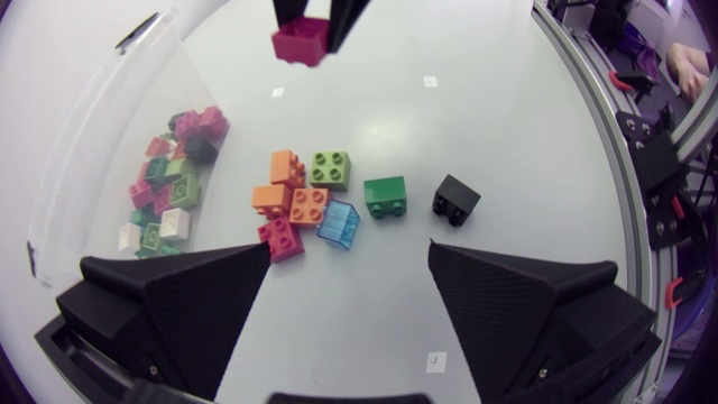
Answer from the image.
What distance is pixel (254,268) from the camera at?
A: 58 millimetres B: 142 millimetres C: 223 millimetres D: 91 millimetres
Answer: D
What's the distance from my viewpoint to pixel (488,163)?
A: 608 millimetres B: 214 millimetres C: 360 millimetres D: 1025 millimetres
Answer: B
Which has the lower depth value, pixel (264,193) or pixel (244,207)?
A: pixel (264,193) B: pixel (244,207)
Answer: A
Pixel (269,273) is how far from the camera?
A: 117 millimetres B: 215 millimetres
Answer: B
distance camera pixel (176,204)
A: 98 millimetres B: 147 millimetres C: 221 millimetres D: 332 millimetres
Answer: C
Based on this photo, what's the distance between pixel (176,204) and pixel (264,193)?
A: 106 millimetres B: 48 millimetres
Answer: A
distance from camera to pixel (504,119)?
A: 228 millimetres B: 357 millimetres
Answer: A
